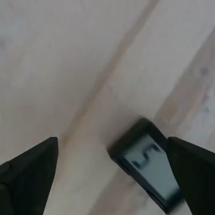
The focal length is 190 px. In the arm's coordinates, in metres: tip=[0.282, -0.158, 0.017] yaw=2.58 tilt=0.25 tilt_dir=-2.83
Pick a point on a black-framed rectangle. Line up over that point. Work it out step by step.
Black-framed rectangle: pixel (146, 164)
Spot straight below the gripper: (103, 132)
Gap right in the picture ≈ 0.026 m
Gap up in the picture ≈ -0.019 m
Picture right, in the arm's axes = (cos(yaw), sin(yaw)) = (cos(2.58), sin(2.58)) = (-0.846, 0.533)
Picture up, in the arm's axes = (-sin(yaw), cos(yaw)) = (-0.533, -0.846)
Move = gap right × picture right + gap up × picture up = 0.026 × (-0.846, 0.533) + (-0.019) × (-0.533, -0.846) = (-0.012, 0.030) m
Target = tip + move = (0.282, -0.158) + (-0.012, 0.030) = (0.270, -0.128) m
Length of the move = √((-0.012)² + 0.030²) = 0.032 m
Already lined up (within 0.02 m)? 0.032 ≥ 0.02, so no
